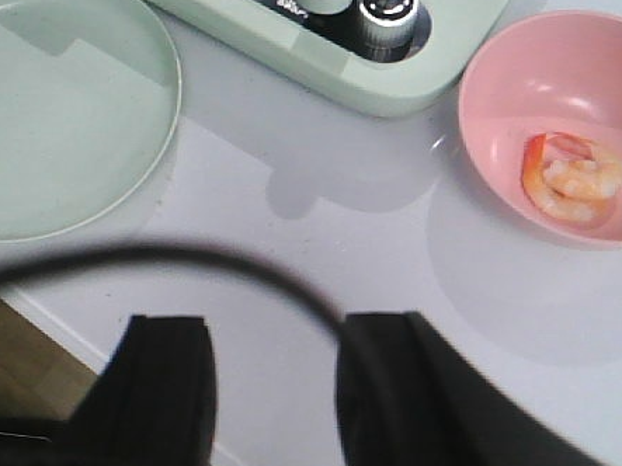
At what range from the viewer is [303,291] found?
38.4cm

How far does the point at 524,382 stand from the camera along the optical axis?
1.227 ft

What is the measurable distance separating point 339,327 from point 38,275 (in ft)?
0.55

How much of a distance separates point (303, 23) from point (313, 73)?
28 mm

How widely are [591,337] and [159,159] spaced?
252 millimetres

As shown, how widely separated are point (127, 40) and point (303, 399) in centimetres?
24.2

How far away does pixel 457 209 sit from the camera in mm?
405

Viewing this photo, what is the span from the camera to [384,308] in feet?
1.26

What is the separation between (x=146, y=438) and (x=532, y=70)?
0.37 meters

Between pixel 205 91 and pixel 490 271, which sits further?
pixel 205 91

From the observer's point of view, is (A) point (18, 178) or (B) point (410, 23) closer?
(B) point (410, 23)

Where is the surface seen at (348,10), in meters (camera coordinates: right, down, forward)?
(0.021, -0.120, 0.368)

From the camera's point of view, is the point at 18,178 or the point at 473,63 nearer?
the point at 473,63

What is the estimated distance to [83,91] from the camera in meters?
0.41

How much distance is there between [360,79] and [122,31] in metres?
0.16

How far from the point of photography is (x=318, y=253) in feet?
1.28

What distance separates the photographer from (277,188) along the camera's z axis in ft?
1.32

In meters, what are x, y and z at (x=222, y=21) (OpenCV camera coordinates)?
(-0.050, -0.119, 0.380)

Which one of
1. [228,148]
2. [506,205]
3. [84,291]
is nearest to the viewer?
[506,205]

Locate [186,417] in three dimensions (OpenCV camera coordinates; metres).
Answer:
(-0.016, 0.023, 0.087)

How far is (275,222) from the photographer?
396 mm

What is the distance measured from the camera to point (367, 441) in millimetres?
99

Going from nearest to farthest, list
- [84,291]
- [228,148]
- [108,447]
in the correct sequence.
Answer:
[108,447], [84,291], [228,148]
